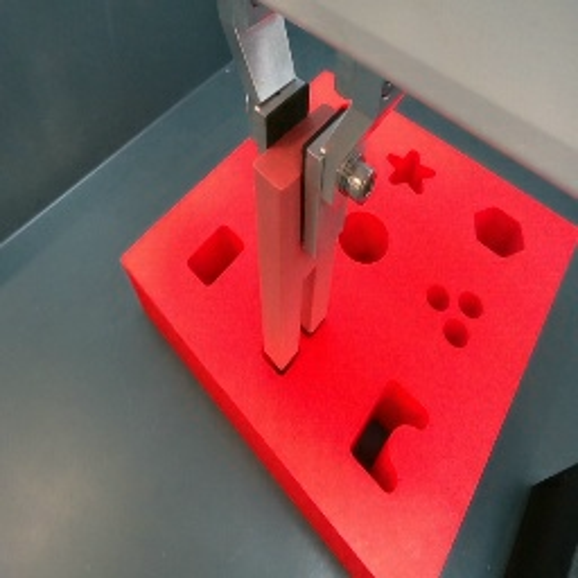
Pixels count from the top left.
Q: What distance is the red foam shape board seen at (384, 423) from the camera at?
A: Estimated at 227 millimeters.
